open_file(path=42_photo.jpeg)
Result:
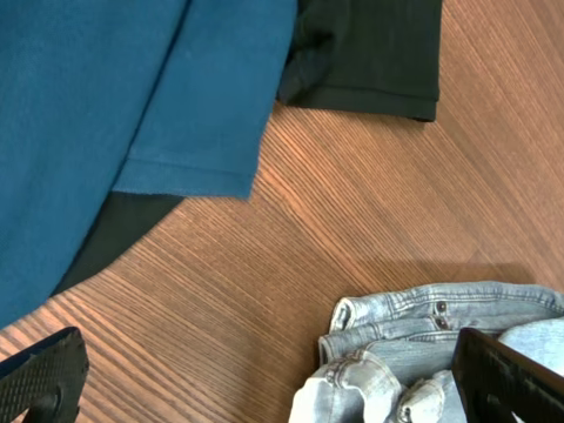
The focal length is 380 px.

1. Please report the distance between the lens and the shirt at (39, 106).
0.171 metres, roughly.
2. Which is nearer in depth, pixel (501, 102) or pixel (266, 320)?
Pixel (266, 320) is the nearer one.
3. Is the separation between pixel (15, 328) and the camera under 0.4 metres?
Yes
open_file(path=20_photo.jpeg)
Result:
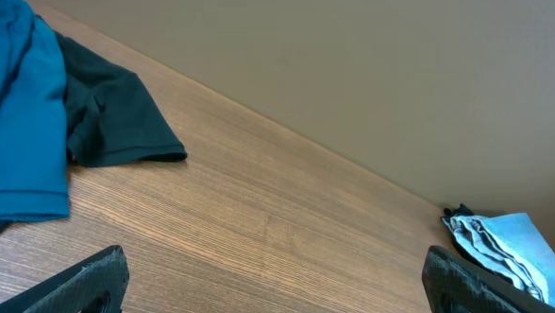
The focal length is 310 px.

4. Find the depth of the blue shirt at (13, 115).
Approximately 0.274 metres.
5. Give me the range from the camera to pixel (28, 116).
It's about 0.275 metres away.
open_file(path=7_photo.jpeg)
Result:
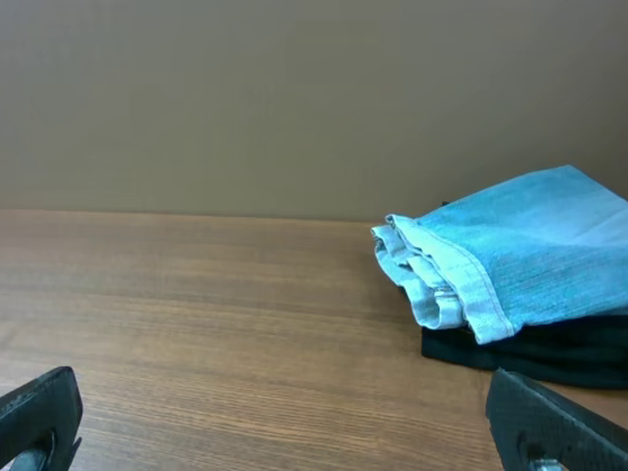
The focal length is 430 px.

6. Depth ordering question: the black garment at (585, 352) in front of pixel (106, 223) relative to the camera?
Yes
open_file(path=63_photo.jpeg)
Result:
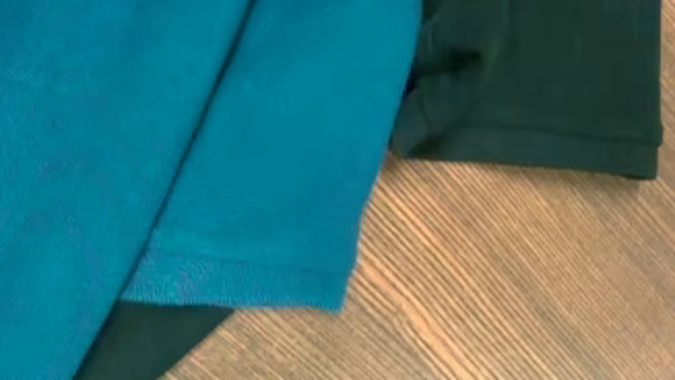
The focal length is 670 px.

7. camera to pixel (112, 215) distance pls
0.208 metres.
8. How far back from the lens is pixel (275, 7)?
I'd say 0.228 metres.
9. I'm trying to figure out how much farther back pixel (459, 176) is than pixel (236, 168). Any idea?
Approximately 0.050 metres.
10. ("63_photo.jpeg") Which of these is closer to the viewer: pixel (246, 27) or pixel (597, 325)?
Pixel (246, 27), by the look of it.
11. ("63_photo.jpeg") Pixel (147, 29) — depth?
The camera is 0.209 metres from pixel (147, 29).
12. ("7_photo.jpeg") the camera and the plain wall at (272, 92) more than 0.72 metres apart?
No
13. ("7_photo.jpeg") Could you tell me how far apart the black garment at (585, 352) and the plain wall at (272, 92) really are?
Looks like 0.451 metres.
